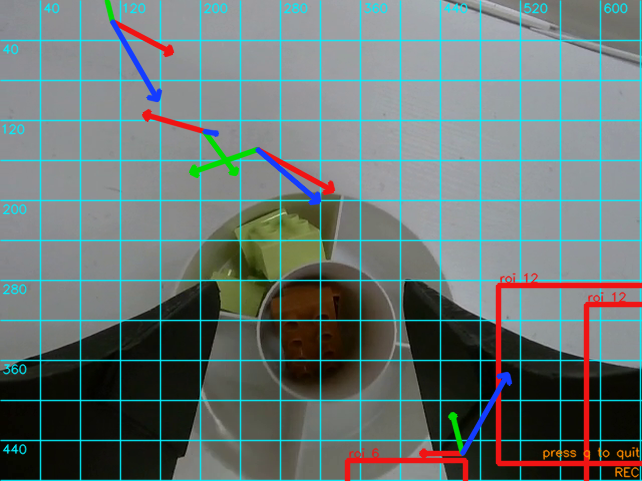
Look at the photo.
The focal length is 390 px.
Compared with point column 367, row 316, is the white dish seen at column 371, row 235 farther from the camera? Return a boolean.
True

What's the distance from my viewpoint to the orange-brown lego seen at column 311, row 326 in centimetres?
I'd estimate 20.5 cm.

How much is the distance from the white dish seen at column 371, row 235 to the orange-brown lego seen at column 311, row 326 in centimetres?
Approximately 6.4 cm.

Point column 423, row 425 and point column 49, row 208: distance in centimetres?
About 28.7 cm, straight-line.

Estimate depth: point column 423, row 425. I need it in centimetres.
19.6 cm, roughly.

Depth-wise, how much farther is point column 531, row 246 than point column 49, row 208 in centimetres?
4.9 cm more distance.

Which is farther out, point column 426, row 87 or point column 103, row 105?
Point column 426, row 87 is further.

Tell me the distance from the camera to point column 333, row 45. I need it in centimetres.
Around 34.9 cm.

